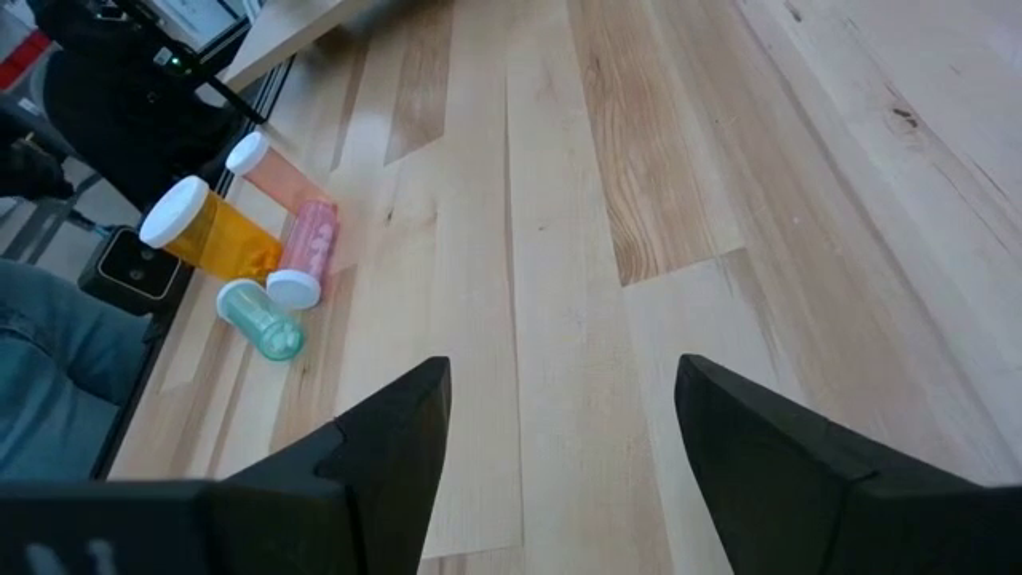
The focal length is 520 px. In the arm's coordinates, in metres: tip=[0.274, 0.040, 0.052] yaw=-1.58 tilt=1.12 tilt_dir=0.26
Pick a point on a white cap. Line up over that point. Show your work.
White cap: pixel (176, 210)
Where the gripper would land: (653, 469)
Error right in the picture: about -0.210 m
Error up in the picture: about 0.153 m
Picture right, in the arm's axes = (cos(yaw), sin(yaw)) = (cos(-1.58), sin(-1.58)) = (-0.009, -1.000)
Picture up, in the arm's axes = (-sin(yaw), cos(yaw)) = (1.000, -0.009)
Move = error right * picture right + error up * picture up = -0.210 * (-0.009, -1.000) + 0.153 * (1.000, -0.009) = (0.155, 0.209) m
Target = tip + move = (0.274, 0.040) + (0.155, 0.209) = (0.429, 0.249) m
Length of the move = sqrt(0.155^2 + 0.209^2) = 0.260 m
Lined up before the move (within 0.02 m)? 0.260 >= 0.02, so no
